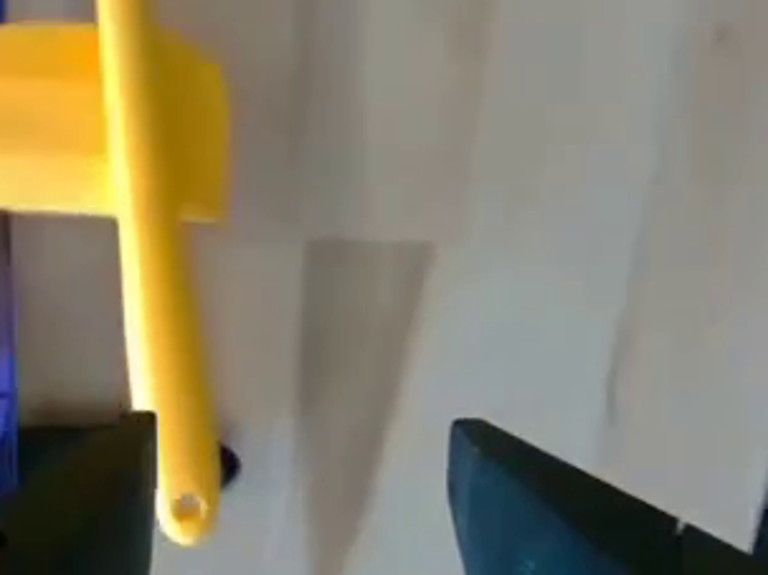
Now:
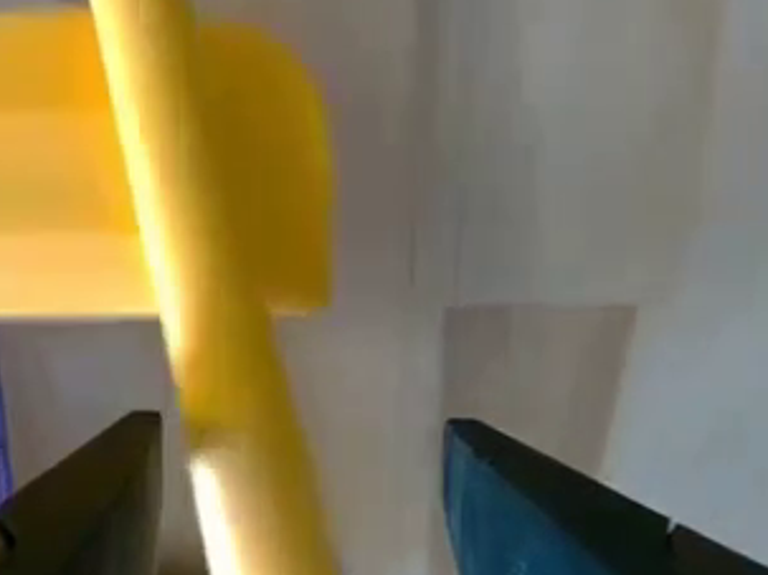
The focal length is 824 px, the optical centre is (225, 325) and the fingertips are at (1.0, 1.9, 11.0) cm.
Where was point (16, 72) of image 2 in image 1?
[45, 58]
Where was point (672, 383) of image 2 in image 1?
[456, 300]
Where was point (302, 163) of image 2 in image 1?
[213, 127]
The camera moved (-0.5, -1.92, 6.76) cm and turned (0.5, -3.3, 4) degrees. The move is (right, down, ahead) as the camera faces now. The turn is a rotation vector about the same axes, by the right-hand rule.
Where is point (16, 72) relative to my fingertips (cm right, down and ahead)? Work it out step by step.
Same point in image 1: (45, 58)
Lens distortion: small
With the camera's turn undone = (45, 58) rotated by (-0.5, 3.3, -4) degrees = (77, 80)
Disparity in x = 77 - 16 = 61 px
Pixels from centre = 77 - 225 = -148 px
Depth = (focal length * move right - pixels from centre * move ahead) / disparity = (824 * (-0.5) - (-148) * 6.76) / 61 = (-412 - (-1000.48)) / 61 = 588.48 / 61 = 9.6 cm
Right of the camera = (x - centre x) * depth / focal length = (16 - 225) * 9.6 / 824 = -2.4 cm
Down from the camera = (y - centre y) * depth / focal length = (72 - 325) * 9.6 / 824 = -2.9 cm
Offset = (right, down, depth) - fingertips = (-2.4, -2.9, 9.6) - (1.0, 1.9, 11.0) = (-3.4, -4.8, -1.4) cm
Between the fingers? no
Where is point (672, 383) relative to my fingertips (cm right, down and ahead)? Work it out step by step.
Same point in image 1: (456, 300)
Lens distortion: small
With the camera's turn undone = (456, 300) rotated by (-0.5, 3.3, -4) degrees = (506, 289)
Disparity in x = 506 - 672 = -166 px
Pixels from centre = 506 - 225 = 281 px
Depth = (focal length * move right - pixels from centre * move ahead) / disparity = (824 * (-0.5) - 281 * 6.76) / (-166) = (-412 - 1899.56) / (-166) = -2311.56 / (-166) = 13.9 cm
Right of the camera = (x - centre x) * depth / focal length = (672 - 225) * 13.9 / 824 = 7.5 cm
Down from the camera = (y - centre y) * depth / focal length = (383 - 325) * 13.9 / 824 = 1.0 cm
Offset = (right, down, depth) - fingertips = (7.5, 1.0, 13.9) - (1.0, 1.9, 11.0) = (6.5, -0.9, 2.9) cm
Between the fingers? no
